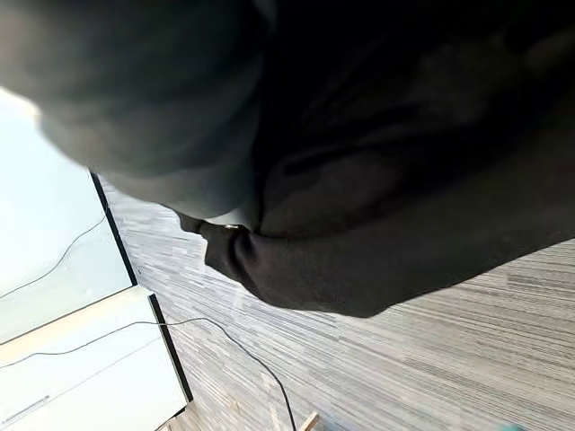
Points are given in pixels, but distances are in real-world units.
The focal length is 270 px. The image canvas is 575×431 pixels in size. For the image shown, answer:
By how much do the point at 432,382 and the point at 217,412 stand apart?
1.447 meters

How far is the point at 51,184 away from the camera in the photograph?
1.592 m

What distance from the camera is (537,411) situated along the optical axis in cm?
54.3

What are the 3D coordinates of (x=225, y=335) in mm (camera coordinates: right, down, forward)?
(-265, 534, 1325)

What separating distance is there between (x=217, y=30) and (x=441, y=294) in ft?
2.282

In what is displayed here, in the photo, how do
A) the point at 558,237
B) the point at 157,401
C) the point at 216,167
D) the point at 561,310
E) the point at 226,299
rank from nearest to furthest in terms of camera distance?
the point at 216,167
the point at 558,237
the point at 561,310
the point at 226,299
the point at 157,401

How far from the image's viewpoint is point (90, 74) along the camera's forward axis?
0.052 metres

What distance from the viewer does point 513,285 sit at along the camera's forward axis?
0.515 m

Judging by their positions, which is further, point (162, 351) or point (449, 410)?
point (162, 351)

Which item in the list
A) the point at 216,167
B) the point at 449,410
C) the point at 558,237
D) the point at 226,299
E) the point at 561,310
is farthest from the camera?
the point at 226,299

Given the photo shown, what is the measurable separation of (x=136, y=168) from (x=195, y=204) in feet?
0.066

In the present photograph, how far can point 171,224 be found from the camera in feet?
4.432

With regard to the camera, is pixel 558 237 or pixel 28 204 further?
pixel 28 204

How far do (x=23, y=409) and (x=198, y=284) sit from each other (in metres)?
1.103

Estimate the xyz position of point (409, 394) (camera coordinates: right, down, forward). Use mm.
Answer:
(354, 463, 744)

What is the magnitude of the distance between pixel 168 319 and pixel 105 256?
578 millimetres

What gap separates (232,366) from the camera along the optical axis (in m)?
1.372

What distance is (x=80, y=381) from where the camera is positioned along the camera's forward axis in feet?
4.951

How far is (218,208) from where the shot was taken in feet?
0.292

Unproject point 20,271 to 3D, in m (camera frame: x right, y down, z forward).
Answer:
(-1.448, 0.254, 1.494)

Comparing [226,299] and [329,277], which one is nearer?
[329,277]

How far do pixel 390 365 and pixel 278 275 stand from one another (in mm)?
827

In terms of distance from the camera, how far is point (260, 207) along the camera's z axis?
9.3 cm
